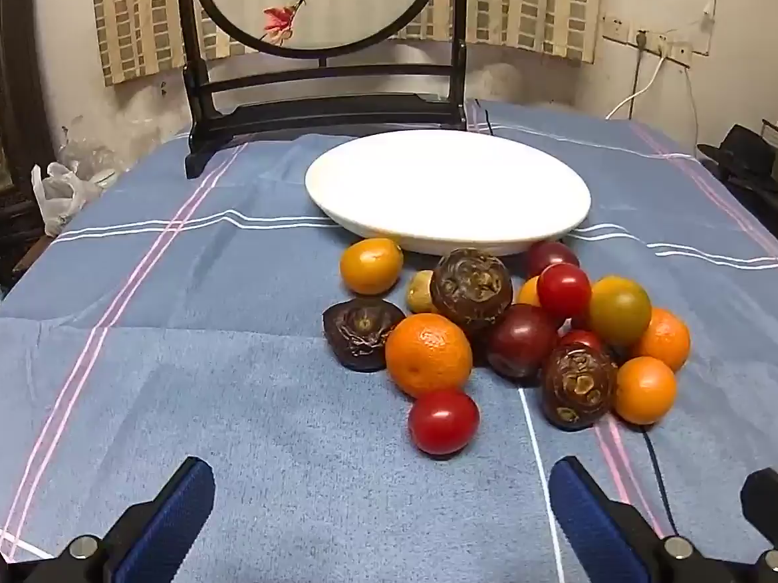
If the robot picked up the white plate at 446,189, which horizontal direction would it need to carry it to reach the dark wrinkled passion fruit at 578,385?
right

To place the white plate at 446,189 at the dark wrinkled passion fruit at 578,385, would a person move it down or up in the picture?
down

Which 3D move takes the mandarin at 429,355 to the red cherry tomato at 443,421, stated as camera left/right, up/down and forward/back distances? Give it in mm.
right by 5, down by 29, back by 14

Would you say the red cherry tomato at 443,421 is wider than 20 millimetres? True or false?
True.

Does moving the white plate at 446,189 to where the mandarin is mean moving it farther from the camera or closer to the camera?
closer

